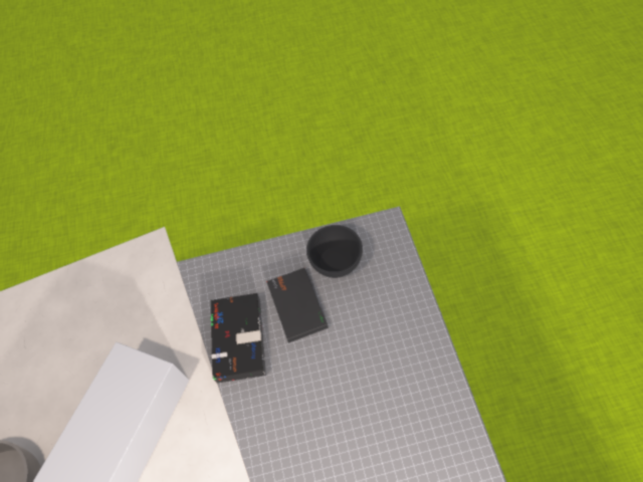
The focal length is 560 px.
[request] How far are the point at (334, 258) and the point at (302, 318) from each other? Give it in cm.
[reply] Roughly 11.3 centimetres
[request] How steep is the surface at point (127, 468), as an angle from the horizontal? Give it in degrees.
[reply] Roughly 90°
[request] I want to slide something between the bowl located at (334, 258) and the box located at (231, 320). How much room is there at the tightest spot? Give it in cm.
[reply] Roughly 8.8 centimetres
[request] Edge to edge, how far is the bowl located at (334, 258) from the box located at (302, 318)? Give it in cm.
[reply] Roughly 1.3 centimetres
